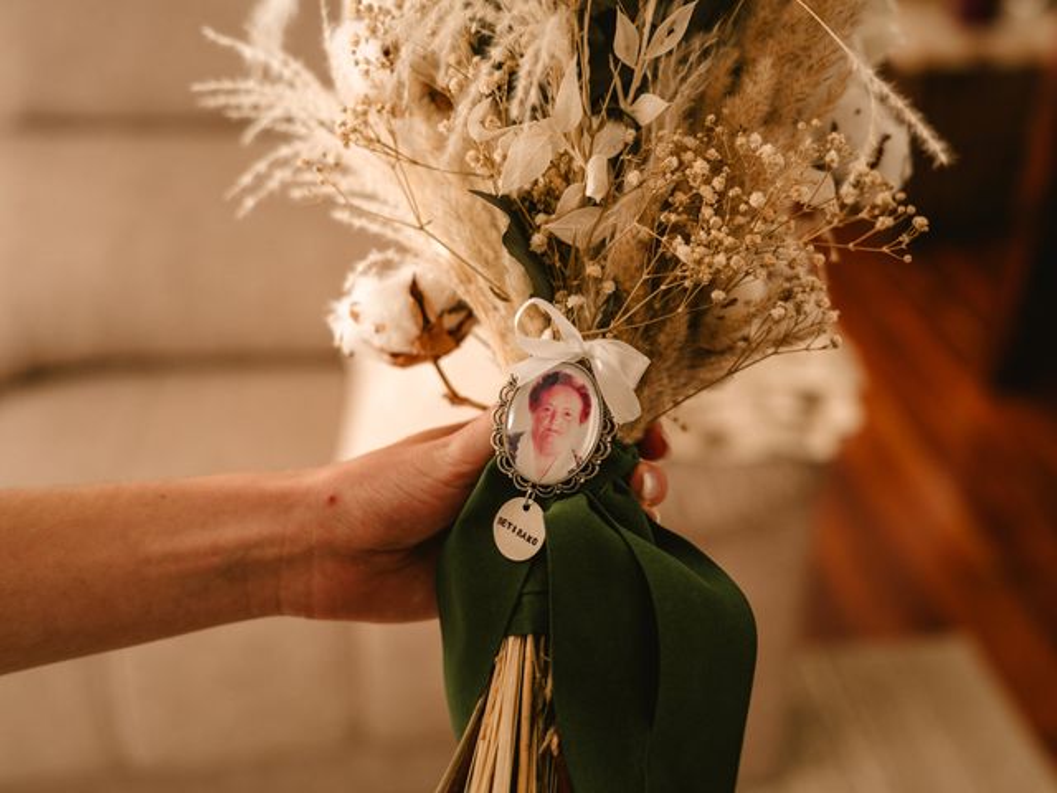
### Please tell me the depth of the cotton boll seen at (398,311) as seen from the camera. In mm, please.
427 mm

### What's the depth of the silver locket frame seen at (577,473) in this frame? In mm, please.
402 mm

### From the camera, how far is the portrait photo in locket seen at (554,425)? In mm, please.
395 mm

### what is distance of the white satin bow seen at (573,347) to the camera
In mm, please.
388 mm

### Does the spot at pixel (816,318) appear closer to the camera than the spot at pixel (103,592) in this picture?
yes

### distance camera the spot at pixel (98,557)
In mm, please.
452 mm

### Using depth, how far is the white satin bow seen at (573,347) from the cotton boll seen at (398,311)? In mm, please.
63 mm

